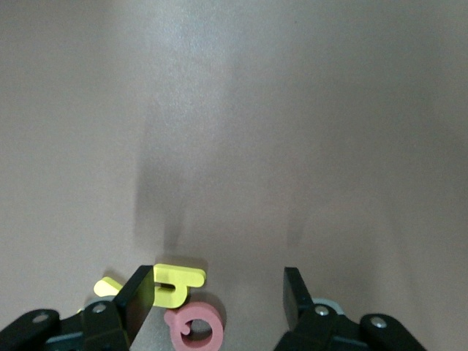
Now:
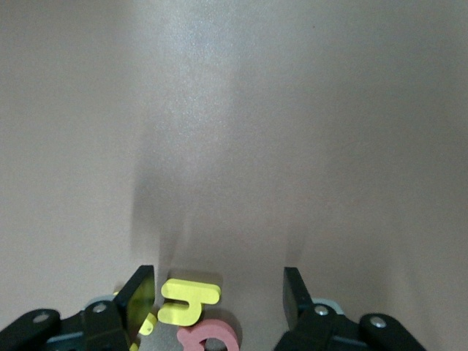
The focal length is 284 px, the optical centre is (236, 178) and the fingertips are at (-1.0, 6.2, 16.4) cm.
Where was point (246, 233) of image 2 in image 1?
[241, 227]
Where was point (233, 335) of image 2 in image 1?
[218, 316]
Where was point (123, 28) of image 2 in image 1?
[110, 21]
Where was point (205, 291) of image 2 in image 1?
[190, 275]
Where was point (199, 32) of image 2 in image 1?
[186, 26]
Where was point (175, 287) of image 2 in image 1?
[162, 271]
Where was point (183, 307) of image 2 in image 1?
[169, 290]
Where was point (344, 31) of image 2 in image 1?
[324, 26]
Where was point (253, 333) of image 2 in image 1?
[237, 315]
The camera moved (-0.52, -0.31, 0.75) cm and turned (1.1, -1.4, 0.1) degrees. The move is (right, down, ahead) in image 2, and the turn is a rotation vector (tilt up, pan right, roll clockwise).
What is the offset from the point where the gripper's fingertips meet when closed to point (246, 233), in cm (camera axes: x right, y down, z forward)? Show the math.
In image 1: (241, 227)
Lens distortion: small
Corrected for the turn = (241, 227) rotated by (-1.1, 1.4, -0.1) degrees = (248, 233)
Parallax in x = 248 − 246 = 2 px, too small to triangulate
Estimated depth ≈ 16.9 cm
Right of the camera = (x − centre x) × depth / focal length = (246 − 236) × 16.9 / 284 = 0.6 cm
Down from the camera = (y − centre y) × depth / focal length = (233 − 178) × 16.9 / 284 = 3.3 cm
Offset = (right, down, depth) − fingertips = (0.6, 3.3, 16.9) − (-1.0, 6.2, 16.4) = (1.6, -2.9, 0.5) cm
Between the fingers? no
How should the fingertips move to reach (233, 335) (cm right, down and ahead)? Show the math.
In image 1: (218, 316)
Lens distortion: small
Corrected for the turn = (218, 316) rotated by (-1.1, 1.4, -0.1) degrees = (225, 323)
Parallax in y = 323 − 335 = -12 px
Pixels from centre = 323 − 178 = 145 px
Depth = (focal length × move down − pixels from centre × move ahead) / parallax = (284 × (-0.31) − 145 × 0.75) / (-12) = (-88.04 − 108.75) / (-12) = -196.79 / (-12) = 16.4 cm
Right of the camera = (x − centre x) × depth / focal length = (233 − 236) × 16.4 / 284 = -0.2 cm
Down from the camera = (y − centre y) × depth / focal length = (335 − 178) × 16.4 / 284 = 9.1 cm
Offset = (right, down, depth) − fingertips = (-0.2, 9.1, 16.4) − (-1.0, 6.2, 16.4) = (0.8, 2.9, 0.0) cm
Between the fingers? no
